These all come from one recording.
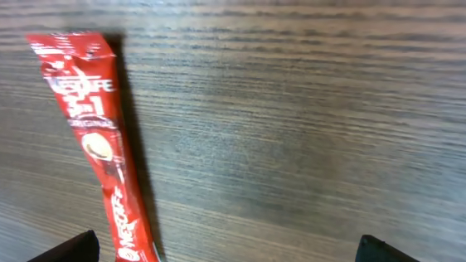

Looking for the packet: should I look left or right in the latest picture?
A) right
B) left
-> B)
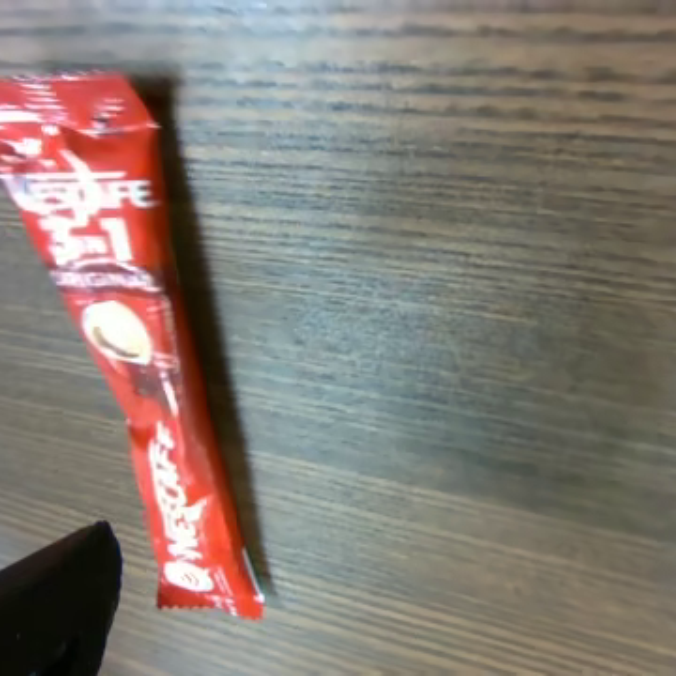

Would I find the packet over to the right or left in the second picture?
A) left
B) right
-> A)
